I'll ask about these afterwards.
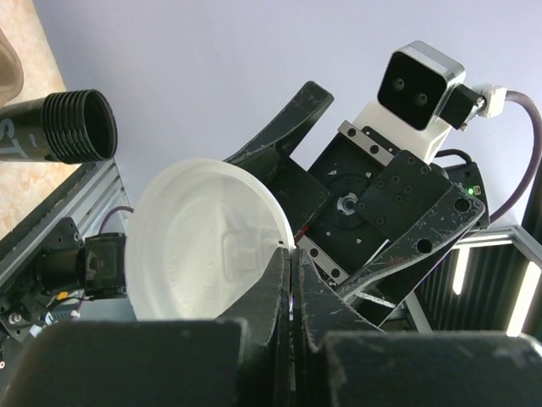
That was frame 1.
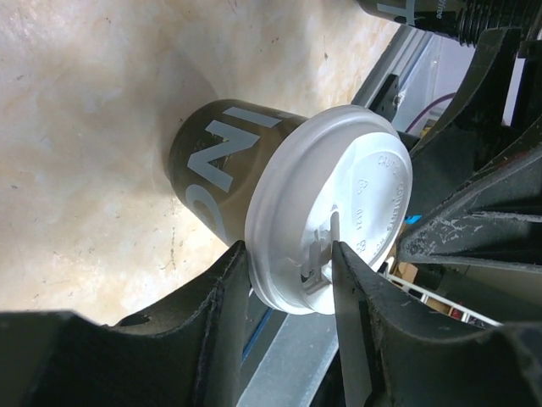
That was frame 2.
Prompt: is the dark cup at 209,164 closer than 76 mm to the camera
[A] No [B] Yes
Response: [A]

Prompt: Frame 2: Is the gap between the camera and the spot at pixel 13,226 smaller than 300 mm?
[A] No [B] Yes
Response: [B]

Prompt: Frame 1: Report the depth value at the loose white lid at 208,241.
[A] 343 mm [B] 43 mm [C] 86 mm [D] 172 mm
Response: [D]

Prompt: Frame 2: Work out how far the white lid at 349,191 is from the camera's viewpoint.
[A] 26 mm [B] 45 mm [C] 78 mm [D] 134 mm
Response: [D]

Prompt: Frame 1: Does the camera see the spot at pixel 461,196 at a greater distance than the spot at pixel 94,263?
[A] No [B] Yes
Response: [A]

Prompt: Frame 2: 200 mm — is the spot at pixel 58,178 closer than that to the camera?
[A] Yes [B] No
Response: [A]

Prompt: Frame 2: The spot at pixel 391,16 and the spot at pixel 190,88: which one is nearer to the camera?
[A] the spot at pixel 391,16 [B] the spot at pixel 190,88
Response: [B]

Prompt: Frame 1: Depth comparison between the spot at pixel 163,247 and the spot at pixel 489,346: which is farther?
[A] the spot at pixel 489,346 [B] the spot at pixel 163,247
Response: [B]

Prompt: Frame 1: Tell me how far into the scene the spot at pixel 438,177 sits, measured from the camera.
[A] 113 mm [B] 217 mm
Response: [B]

